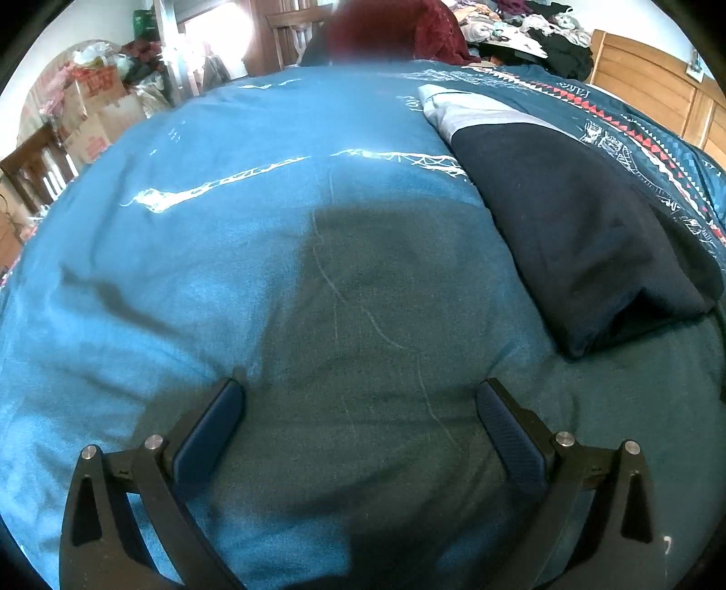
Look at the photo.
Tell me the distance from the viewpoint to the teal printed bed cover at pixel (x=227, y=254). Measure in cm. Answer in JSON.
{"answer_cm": 14.7}
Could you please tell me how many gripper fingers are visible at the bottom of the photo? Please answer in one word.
Two
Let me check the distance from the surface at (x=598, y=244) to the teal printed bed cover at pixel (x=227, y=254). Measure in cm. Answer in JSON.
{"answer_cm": 21.2}
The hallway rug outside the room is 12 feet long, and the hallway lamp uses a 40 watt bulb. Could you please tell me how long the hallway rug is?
The hallway rug is 12 feet long.
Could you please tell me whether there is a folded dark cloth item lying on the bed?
Yes, a folded dark cloth item is lying on the bed.
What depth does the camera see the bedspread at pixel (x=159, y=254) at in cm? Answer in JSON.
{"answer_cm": 15.2}
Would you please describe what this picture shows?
The picture shows a bed with a blue-teal printed cover and a folded black and grey cloth item on it, with a pile of clothes and some cardboard boxes in the background and two gripper fingers in the foreground.
